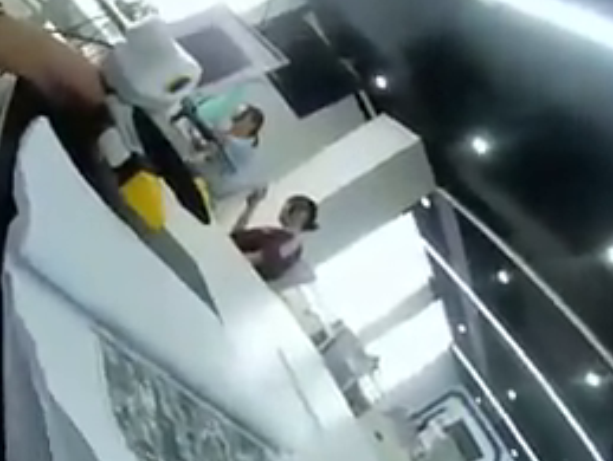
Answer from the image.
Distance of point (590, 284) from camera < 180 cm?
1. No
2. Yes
1.
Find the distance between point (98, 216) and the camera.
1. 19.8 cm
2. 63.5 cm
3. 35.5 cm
3.
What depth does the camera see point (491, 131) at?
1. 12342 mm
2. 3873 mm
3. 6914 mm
2.
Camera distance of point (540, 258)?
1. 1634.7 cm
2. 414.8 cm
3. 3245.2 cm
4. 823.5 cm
2.
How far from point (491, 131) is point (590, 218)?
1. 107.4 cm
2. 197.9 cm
1.
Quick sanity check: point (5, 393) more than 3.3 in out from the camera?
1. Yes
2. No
1.
